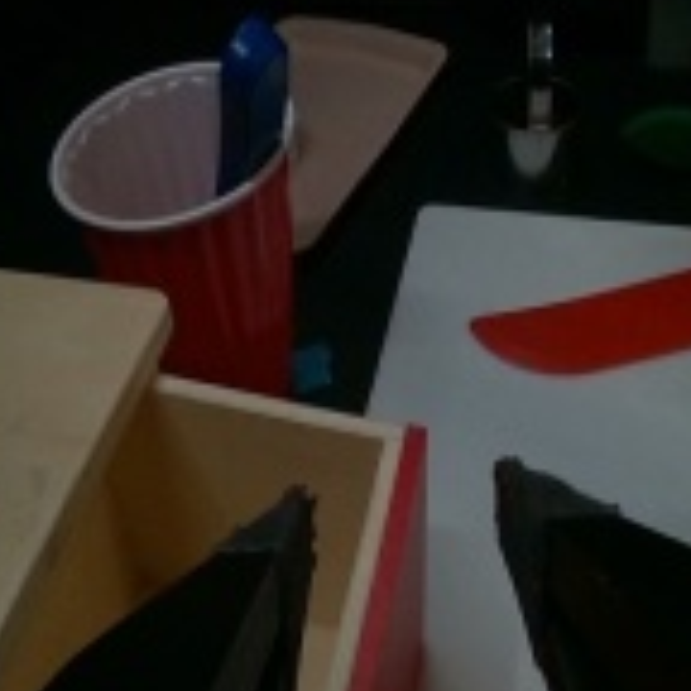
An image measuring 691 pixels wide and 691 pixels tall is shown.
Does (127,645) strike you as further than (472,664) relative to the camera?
No

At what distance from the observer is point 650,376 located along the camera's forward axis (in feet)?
1.132

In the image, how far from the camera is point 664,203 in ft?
1.395

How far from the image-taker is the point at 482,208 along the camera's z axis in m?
0.447

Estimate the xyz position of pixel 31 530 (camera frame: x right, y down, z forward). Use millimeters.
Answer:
(-83, 37, 197)

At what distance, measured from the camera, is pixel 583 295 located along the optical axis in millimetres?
385

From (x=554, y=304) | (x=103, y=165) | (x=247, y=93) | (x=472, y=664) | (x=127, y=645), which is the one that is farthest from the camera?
(x=554, y=304)

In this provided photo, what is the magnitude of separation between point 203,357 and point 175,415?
73mm

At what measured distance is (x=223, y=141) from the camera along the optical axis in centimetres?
27.4

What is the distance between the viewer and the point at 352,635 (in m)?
0.182

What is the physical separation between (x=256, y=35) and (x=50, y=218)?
1.052 ft

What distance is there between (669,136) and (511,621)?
0.882 feet

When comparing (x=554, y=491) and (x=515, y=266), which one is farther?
(x=515, y=266)

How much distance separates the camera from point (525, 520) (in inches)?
4.89

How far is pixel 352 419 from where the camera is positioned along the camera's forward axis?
0.226m

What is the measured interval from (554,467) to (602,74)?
29.0cm

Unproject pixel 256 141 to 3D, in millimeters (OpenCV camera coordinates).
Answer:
(-32, -55, 273)

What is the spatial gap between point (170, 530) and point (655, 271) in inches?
10.62

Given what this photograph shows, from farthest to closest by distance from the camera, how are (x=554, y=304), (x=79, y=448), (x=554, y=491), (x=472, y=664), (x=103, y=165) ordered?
(x=554, y=304) → (x=103, y=165) → (x=472, y=664) → (x=79, y=448) → (x=554, y=491)

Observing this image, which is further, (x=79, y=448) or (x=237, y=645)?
(x=79, y=448)

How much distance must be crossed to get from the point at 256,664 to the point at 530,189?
0.387 meters

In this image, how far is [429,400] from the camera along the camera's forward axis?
357 mm

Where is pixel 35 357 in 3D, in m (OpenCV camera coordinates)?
(-0.097, 0.003, 0.239)
